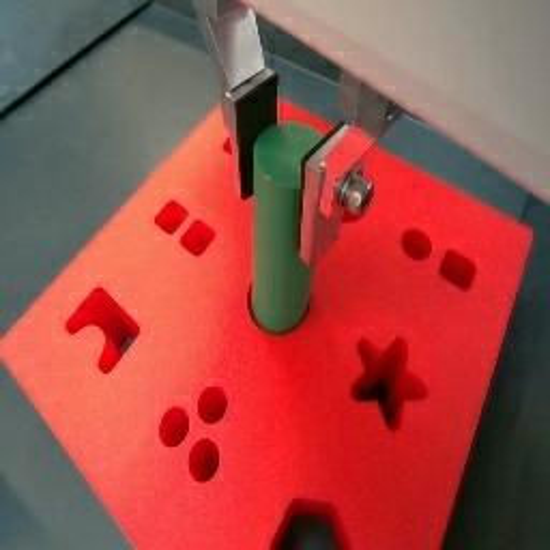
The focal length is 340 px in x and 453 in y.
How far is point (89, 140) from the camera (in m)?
0.349
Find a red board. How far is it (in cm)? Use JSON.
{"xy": [198, 426], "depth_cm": 16.5}
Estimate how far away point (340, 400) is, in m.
0.166
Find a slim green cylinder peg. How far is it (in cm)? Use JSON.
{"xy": [282, 282], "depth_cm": 16.6}
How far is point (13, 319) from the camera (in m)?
0.259
